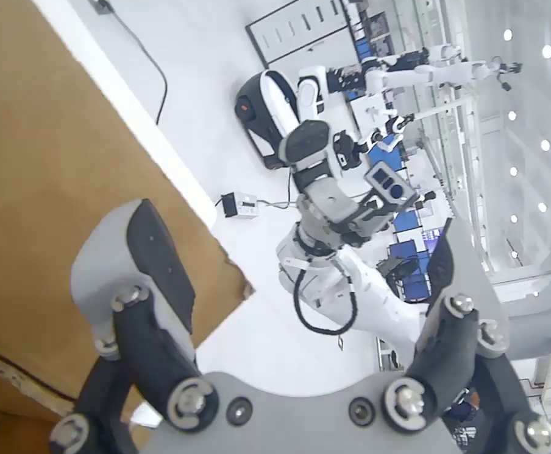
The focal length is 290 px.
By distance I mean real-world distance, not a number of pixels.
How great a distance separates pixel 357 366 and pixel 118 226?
338.8 centimetres

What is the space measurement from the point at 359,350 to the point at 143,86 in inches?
122.84

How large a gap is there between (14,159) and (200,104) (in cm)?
176.7

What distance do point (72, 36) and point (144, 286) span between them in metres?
0.479

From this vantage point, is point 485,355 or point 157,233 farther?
point 157,233

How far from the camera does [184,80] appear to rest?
5.340 ft

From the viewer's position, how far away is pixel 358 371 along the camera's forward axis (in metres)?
3.015

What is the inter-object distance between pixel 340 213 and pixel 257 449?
0.264m

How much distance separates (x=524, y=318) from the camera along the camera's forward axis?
383 mm

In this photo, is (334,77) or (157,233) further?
(334,77)

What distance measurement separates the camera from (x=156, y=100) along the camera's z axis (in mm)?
1378

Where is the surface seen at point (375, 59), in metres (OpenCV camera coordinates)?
(0.665, -1.119, 1.808)

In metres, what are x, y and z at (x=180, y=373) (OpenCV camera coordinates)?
(-0.023, 0.036, 0.075)

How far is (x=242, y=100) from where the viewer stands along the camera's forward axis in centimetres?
198.4

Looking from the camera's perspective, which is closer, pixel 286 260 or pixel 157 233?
pixel 157 233

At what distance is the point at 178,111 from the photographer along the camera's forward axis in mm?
1518

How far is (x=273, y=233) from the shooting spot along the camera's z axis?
2125 mm

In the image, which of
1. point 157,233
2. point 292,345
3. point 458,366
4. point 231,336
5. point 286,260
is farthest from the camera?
point 292,345

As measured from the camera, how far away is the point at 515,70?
1353 mm

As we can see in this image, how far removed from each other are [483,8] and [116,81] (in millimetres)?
7650

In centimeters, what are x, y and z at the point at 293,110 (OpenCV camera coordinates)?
(13.5, -87.3, 211.7)

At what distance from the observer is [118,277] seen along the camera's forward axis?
3.45 inches

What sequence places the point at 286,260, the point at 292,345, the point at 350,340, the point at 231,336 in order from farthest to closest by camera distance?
1. the point at 350,340
2. the point at 292,345
3. the point at 231,336
4. the point at 286,260
